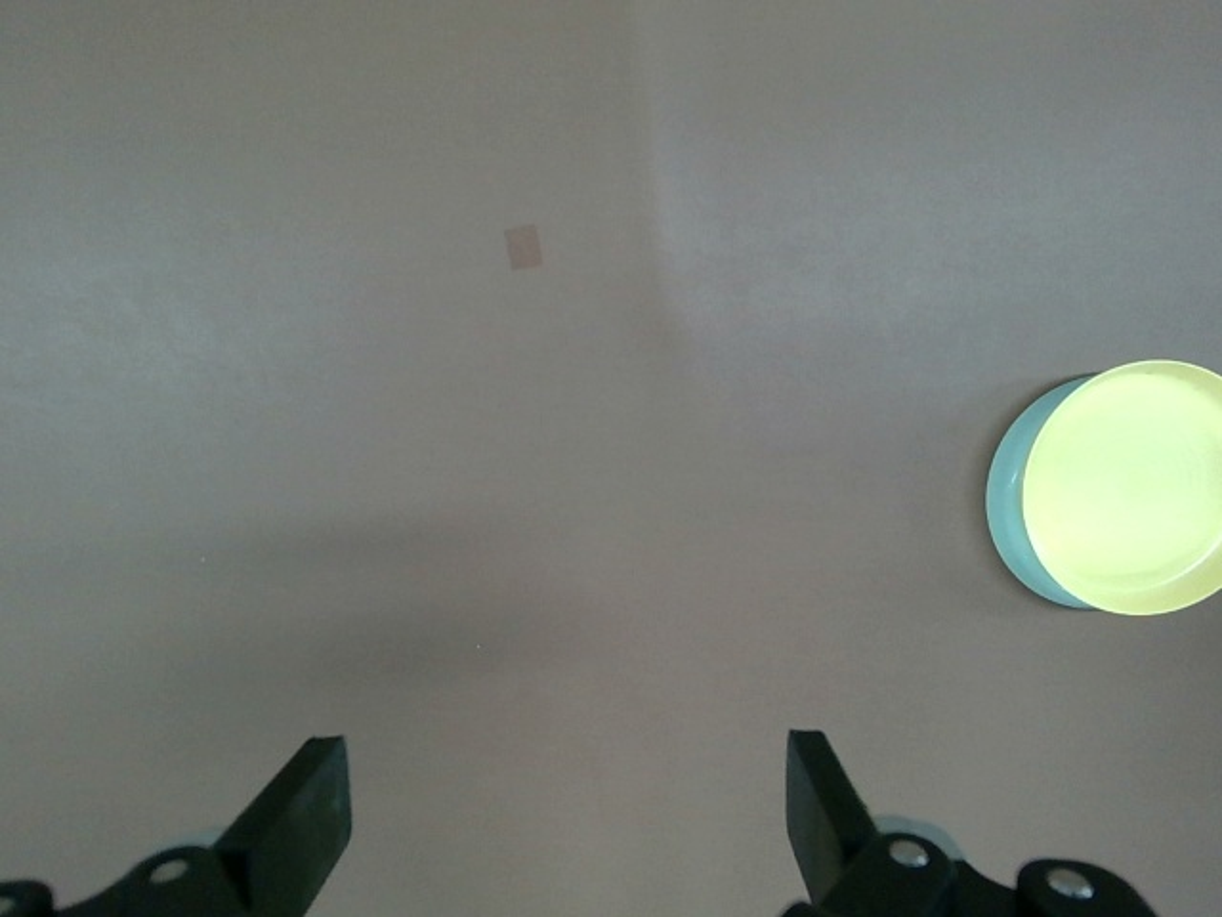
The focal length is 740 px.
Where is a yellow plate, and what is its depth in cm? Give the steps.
Pixel: (1121, 478)
Edge pixels: (1121, 367), (1121, 612)
Apparent span = 612 - 367 = 245 px
Physical span ~ 18.0 cm
Depth = focal length * physical span / apparent span = 740 * 18.0 / 245 = 54.4 cm
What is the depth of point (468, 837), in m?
0.590
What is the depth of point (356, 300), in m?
0.544
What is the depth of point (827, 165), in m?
0.534
